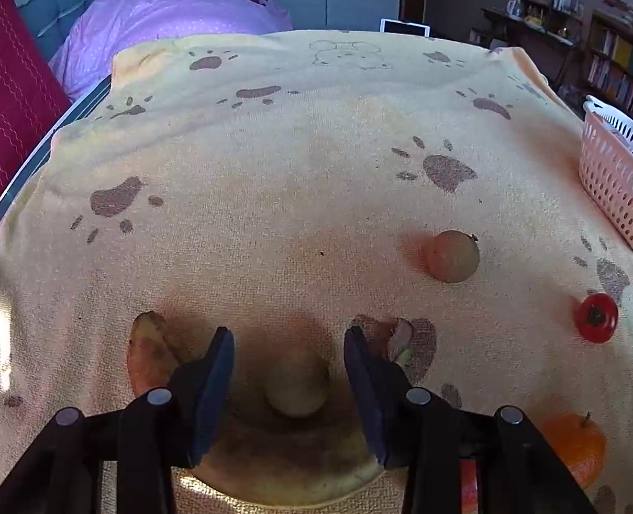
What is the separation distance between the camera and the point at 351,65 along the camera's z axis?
330 millimetres

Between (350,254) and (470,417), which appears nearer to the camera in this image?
(470,417)

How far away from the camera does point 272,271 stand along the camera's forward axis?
15.9 cm

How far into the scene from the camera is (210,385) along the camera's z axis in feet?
0.28

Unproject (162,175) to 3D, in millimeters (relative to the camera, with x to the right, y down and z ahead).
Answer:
(-106, -57, 201)

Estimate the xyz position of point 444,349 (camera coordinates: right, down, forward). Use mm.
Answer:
(60, 42, 137)

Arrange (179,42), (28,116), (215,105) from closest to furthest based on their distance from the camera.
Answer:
1. (215,105)
2. (179,42)
3. (28,116)

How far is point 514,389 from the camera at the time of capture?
0.12 metres

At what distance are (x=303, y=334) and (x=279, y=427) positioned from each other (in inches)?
1.84

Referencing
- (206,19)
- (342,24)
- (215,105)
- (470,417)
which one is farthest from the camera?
(342,24)

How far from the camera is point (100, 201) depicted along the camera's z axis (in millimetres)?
186

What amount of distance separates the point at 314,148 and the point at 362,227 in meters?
0.07

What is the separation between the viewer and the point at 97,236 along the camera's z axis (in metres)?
0.17

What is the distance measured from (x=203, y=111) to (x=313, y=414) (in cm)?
25.0

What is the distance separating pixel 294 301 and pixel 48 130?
979mm

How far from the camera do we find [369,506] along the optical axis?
9.4 centimetres

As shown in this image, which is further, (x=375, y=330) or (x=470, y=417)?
(x=375, y=330)

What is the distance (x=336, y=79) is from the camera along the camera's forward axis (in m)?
0.30

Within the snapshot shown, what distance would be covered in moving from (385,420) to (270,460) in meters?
0.04

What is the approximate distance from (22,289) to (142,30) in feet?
3.27

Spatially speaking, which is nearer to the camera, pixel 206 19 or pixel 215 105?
pixel 215 105

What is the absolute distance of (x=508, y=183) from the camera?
213 mm

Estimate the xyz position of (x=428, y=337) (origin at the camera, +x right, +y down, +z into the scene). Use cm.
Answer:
(5.2, 3.7, 14.1)
